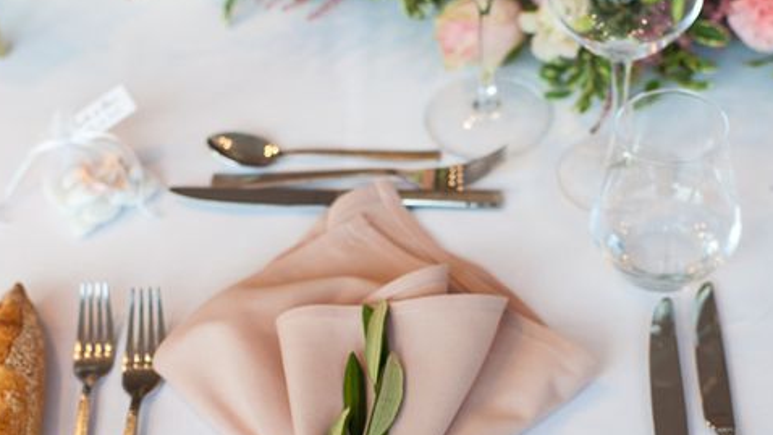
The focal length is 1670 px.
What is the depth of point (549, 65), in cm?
111.4
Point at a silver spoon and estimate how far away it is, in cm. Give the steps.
Location: (274, 152)
Edges: (206, 143), (440, 156)
Apparent span = √((440 - 206)² + (156 - 143)²) = 234 px
True span ≈ 15.3 cm
Depth = focal length · true span / apparent span = 1670 · 15.3 / 234 = 109.2 cm
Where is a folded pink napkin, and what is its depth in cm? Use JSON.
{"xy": [306, 358], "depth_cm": 91.0}
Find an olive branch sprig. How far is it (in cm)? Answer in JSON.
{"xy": [364, 418], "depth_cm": 89.2}
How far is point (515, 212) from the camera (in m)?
1.03
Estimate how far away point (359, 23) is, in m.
1.19
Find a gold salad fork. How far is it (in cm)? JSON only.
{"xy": [136, 388], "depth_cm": 95.2}
